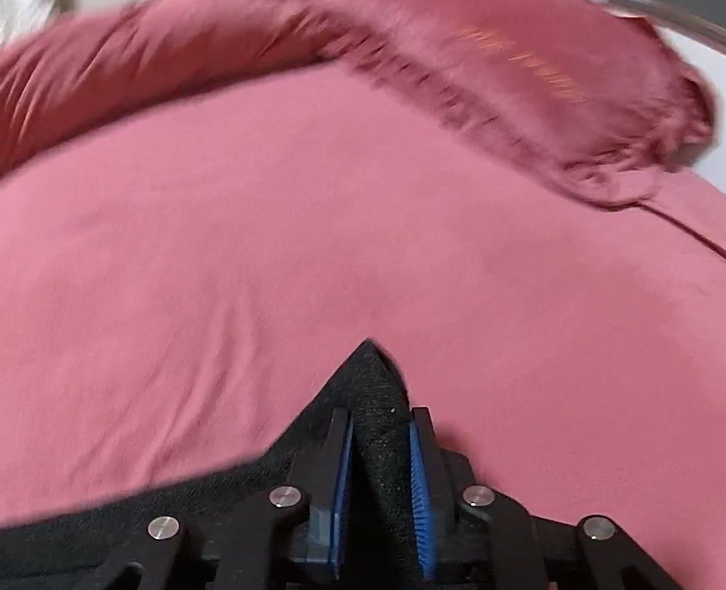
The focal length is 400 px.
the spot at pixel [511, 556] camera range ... 57 mm
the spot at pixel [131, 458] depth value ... 141 mm
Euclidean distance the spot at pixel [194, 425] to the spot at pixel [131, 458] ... 34 mm
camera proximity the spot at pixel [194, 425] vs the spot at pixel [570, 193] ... the spot at pixel [194, 425]
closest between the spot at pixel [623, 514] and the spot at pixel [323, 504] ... the spot at pixel [323, 504]
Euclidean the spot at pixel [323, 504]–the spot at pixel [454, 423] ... 92 mm
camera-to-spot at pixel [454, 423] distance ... 156 mm
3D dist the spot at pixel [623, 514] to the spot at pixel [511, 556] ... 109 mm
